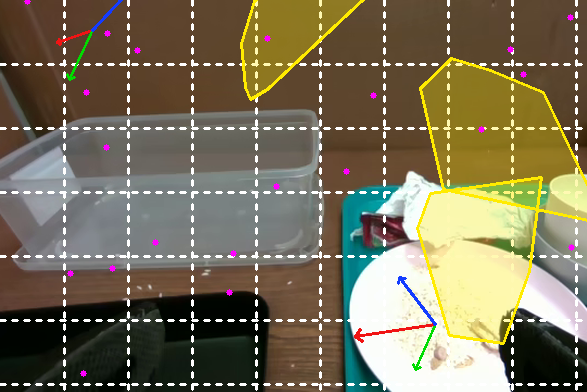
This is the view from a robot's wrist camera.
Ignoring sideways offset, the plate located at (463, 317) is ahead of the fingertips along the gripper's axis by 14.5 centimeters.
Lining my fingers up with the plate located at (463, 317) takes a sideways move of 10.5 centimeters to the right.
